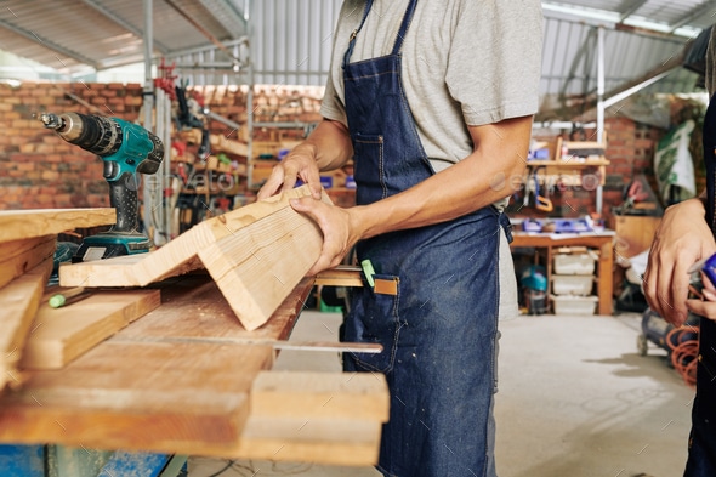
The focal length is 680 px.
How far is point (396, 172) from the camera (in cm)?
167.7
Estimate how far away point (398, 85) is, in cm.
163.4
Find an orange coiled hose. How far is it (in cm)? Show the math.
Location: (685, 352)
Endpoints: (681, 328), (689, 386)
Size in pixels = √((689 - 681)² + (386 - 328)²) = 59 px
Actual size ≈ 29.2 cm
Distance = focal length × actual size / size in pixels = 680 × 29.2 / 59 = 336.5 cm
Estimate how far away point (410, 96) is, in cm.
163.2
